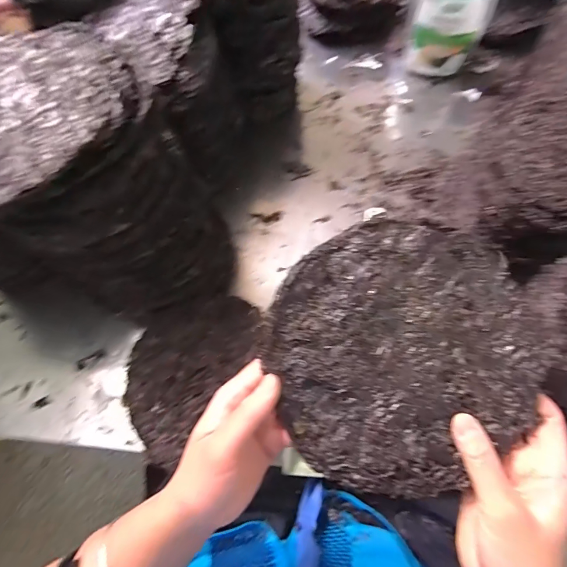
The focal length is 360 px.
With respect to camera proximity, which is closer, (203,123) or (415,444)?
(415,444)

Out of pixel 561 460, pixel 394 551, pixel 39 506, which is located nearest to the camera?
pixel 561 460

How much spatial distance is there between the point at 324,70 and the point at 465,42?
0.934ft

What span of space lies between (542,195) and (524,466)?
30.4 centimetres

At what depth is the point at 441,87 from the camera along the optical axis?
72.5 cm

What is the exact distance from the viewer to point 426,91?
0.724 metres

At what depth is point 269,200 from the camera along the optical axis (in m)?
0.656

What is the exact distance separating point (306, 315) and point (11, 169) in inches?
10.82

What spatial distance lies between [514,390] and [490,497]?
73mm

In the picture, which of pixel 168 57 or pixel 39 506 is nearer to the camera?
pixel 168 57

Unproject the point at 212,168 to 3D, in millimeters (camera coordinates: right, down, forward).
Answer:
(-118, -193, 593)

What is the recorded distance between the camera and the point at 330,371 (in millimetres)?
263

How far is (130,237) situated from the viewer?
0.408 meters

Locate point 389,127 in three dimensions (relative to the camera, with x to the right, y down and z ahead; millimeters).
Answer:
(213, -311, 684)

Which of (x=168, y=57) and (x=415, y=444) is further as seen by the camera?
(x=168, y=57)

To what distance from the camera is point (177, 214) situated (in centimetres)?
44.4

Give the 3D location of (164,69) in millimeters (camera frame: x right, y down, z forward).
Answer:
(-151, -273, 451)

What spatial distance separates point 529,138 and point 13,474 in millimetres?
1479

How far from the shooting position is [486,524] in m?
0.224

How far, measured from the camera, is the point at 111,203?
359mm

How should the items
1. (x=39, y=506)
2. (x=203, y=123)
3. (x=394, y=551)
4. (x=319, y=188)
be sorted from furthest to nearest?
(x=39, y=506)
(x=319, y=188)
(x=203, y=123)
(x=394, y=551)

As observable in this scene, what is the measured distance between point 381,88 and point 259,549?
0.814 meters

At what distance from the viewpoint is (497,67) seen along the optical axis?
2.378ft
